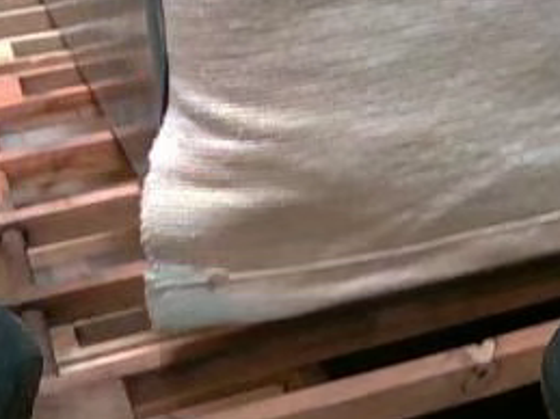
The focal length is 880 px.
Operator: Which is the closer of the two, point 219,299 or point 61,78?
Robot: That's point 219,299.
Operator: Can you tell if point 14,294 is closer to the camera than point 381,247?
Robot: No.
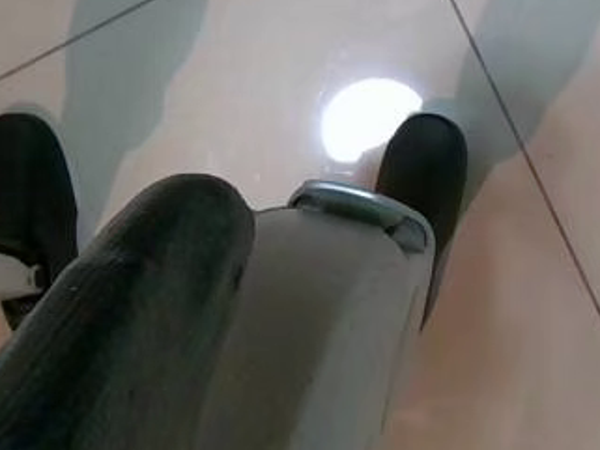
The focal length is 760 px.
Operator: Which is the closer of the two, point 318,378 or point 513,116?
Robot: That's point 318,378.
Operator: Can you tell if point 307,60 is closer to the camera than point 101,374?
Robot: No.
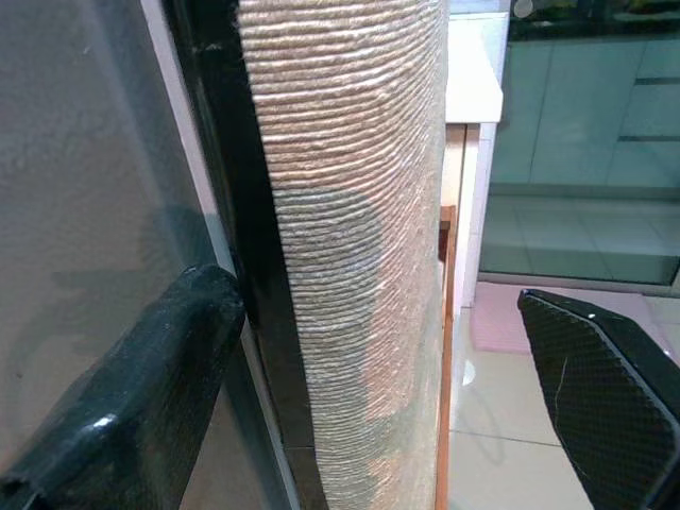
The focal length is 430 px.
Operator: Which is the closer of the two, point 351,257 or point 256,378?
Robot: That's point 351,257.
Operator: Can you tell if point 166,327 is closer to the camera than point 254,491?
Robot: Yes.
